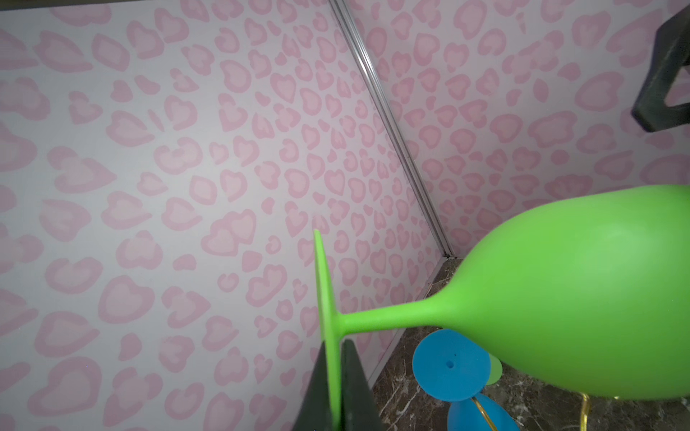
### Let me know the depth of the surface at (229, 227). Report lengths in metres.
0.507 m.

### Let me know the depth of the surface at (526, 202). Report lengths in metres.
0.696 m.

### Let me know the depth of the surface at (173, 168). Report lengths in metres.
0.462 m.

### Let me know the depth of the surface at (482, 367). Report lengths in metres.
0.226 m.

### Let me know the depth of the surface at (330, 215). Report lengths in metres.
0.657 m.

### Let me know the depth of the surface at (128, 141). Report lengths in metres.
0.427 m.

